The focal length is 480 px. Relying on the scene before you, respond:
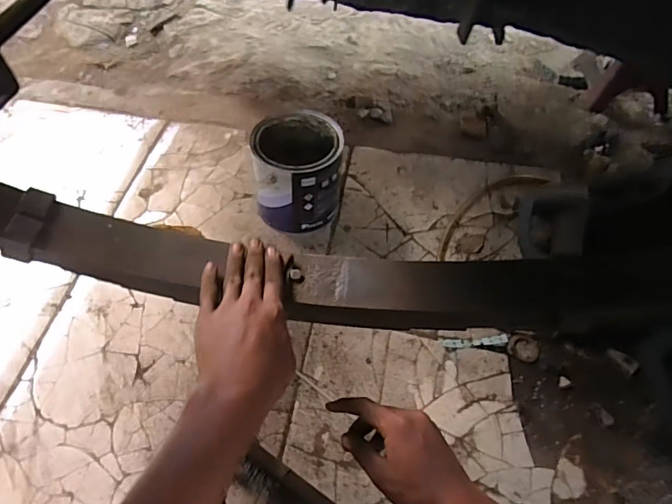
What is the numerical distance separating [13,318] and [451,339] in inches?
26.60

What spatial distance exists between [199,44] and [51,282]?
2.218ft

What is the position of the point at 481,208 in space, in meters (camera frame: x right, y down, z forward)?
(0.255, -0.078, 0.882)

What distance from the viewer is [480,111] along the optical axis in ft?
3.342

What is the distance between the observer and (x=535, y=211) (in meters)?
0.844

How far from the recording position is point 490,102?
103.1 cm

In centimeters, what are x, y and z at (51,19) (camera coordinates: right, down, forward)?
(-72.8, -59.5, 119.0)

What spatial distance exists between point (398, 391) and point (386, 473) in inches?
9.21

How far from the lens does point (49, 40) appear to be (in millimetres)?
1125

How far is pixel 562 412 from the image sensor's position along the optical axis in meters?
0.691

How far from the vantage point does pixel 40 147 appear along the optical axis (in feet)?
3.078

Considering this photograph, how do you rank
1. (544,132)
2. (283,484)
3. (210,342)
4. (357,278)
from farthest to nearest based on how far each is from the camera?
(544,132), (283,484), (357,278), (210,342)

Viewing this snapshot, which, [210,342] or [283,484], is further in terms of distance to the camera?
[283,484]

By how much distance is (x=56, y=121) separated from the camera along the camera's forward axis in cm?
98.2

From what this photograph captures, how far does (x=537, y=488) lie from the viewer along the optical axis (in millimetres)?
625

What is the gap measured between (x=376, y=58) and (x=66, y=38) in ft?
2.478

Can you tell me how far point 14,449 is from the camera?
609mm

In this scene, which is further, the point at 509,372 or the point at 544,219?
the point at 544,219

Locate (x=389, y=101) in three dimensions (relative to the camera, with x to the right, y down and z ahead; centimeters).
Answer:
(11.4, -32.5, 105.3)

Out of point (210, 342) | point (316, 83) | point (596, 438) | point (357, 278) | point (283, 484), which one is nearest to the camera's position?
point (210, 342)

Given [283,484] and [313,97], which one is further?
[313,97]

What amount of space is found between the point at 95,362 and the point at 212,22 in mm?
870

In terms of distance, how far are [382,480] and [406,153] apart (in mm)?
656
